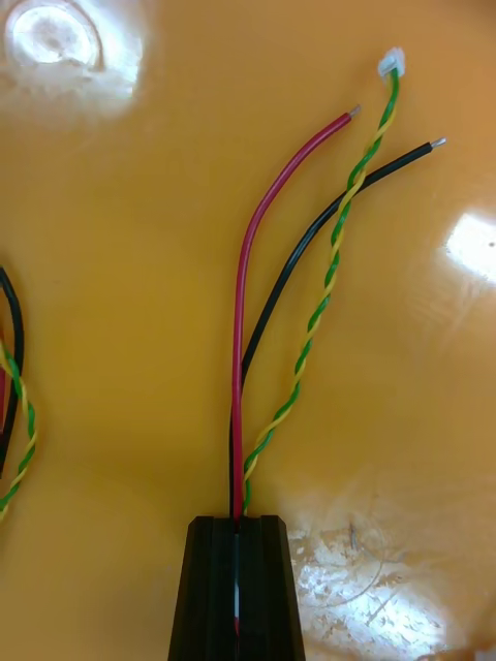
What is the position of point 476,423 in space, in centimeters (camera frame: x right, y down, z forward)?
(5.7, 2.2, 9.7)

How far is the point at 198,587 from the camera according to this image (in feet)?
0.27

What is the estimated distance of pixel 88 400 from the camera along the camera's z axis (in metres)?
0.09

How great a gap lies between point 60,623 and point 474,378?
0.12 meters

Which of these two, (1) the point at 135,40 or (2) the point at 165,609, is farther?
(2) the point at 165,609

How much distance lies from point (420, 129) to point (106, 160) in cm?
6.4

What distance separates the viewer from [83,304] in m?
0.09

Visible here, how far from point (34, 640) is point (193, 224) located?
0.392 ft

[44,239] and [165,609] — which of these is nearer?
[44,239]

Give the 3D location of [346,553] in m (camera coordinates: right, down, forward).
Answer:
(0.028, 0.058, 0.105)

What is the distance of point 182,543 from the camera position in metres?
0.10

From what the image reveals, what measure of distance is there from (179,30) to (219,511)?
10.6 cm

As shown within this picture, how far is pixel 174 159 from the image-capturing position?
3.25 inches

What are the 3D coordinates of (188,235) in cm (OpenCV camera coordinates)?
(-1.1, -2.0, 8.6)

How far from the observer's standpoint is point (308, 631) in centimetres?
11.0

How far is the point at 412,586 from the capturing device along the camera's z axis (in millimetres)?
107

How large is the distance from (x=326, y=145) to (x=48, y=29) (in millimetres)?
58

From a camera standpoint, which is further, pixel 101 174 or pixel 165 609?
pixel 165 609

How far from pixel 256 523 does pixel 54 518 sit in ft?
0.17

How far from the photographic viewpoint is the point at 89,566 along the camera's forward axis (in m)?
0.10

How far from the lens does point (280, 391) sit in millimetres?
94
